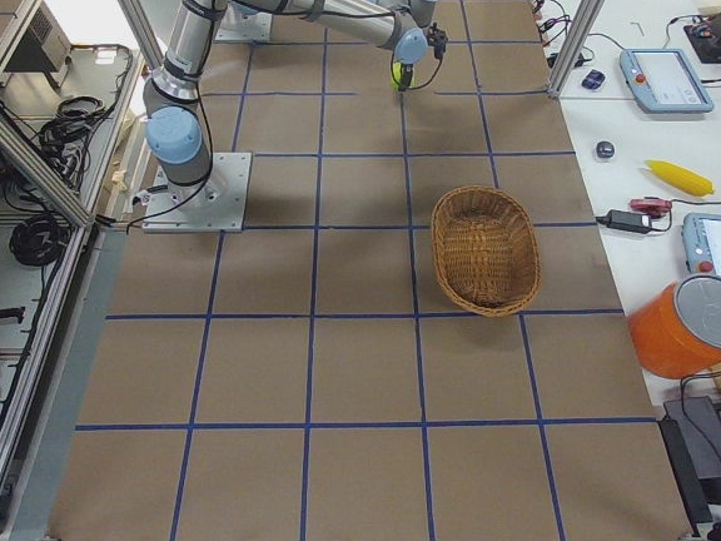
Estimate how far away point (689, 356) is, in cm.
94.3
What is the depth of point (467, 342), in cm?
102.9
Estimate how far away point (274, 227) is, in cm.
118.3
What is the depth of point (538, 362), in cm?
100.3
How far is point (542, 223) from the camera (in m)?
1.18
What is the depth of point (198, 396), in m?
0.98
